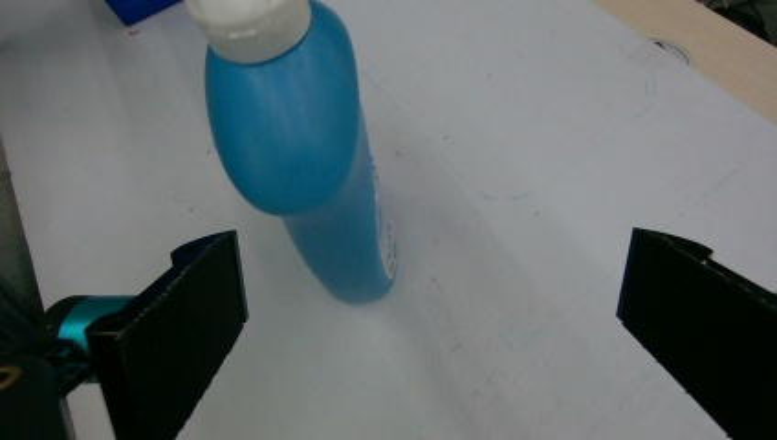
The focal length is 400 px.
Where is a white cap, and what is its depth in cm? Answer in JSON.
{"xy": [251, 28], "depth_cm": 10.7}
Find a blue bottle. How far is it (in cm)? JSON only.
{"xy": [281, 87], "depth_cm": 11.9}
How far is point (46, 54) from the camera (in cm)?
40.2
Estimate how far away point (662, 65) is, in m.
0.32
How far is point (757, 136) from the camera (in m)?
0.28
